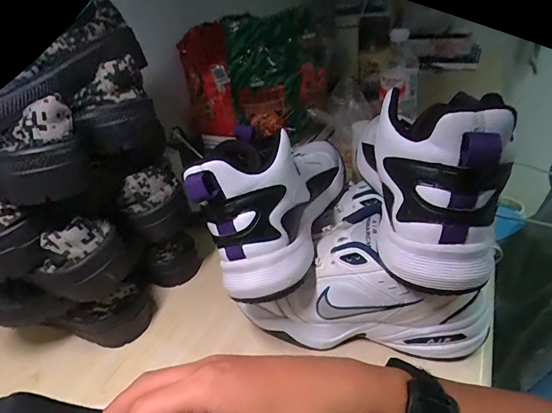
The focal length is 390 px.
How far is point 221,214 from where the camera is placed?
0.335m

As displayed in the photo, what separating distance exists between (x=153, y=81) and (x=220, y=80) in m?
0.153

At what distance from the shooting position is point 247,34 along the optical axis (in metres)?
0.683

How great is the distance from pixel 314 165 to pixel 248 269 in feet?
0.559

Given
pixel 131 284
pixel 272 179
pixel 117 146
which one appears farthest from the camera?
pixel 131 284

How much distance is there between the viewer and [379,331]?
38.3 centimetres

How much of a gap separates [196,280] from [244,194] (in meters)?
0.230

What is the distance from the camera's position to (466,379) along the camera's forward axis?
1.223ft

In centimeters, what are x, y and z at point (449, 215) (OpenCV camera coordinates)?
(11.8, 0.6, 26.4)

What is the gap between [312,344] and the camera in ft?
1.324

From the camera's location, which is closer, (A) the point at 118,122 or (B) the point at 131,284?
(A) the point at 118,122

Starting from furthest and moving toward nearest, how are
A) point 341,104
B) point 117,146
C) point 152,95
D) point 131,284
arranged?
point 152,95
point 341,104
point 131,284
point 117,146

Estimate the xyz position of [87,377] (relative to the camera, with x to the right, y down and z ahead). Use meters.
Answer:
(-0.192, 0.175, 0.396)

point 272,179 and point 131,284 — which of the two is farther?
point 131,284

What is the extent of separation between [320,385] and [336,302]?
0.143m

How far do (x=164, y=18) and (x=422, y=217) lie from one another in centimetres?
65.0

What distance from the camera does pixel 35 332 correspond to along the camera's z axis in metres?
0.455

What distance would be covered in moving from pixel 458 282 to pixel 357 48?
1037mm

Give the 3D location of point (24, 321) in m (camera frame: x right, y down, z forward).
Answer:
(-0.258, 0.118, 0.398)

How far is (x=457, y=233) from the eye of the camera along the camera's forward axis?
268mm

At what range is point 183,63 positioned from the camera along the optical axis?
750mm

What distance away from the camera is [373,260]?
347 mm
